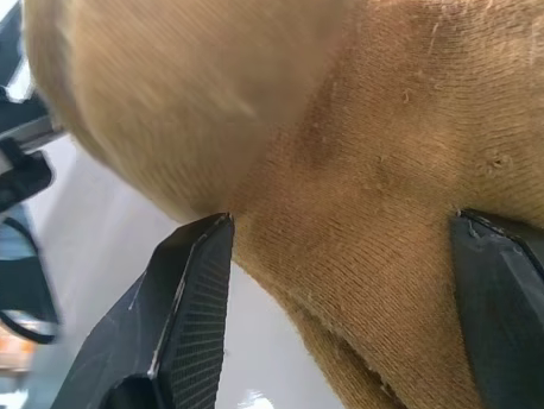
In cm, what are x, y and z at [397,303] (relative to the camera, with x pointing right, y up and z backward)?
(2.5, -2.0, -9.4)

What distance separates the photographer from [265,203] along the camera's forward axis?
0.108 m

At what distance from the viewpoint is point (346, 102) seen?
0.106 metres

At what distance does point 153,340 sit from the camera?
0.211 feet

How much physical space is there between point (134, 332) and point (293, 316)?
0.049 metres

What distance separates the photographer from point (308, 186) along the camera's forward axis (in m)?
0.107

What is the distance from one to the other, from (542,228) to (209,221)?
0.193ft

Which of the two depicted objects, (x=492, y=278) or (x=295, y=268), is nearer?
(x=492, y=278)

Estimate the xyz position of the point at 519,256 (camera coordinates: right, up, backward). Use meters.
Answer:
(0.039, -0.008, -0.071)

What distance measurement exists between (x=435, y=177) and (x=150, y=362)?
65mm

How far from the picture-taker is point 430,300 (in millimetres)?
93

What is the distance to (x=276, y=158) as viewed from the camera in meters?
0.108

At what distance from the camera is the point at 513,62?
8.4 centimetres

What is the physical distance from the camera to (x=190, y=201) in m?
0.102

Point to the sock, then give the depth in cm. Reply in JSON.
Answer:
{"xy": [399, 192], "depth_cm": 9.9}
